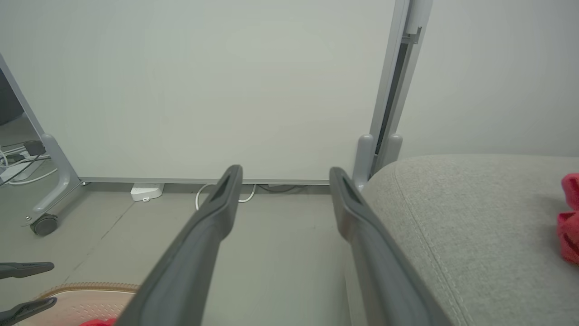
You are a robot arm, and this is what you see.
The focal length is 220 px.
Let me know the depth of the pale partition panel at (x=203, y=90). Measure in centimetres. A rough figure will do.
Roughly 56 centimetres.
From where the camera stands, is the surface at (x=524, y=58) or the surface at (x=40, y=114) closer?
The surface at (x=524, y=58).
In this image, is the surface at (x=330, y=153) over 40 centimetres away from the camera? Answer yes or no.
Yes.
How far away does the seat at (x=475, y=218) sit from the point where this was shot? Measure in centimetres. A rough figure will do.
Roughly 21 centimetres.
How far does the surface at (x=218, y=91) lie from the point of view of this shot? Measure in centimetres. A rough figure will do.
Roughly 56 centimetres.
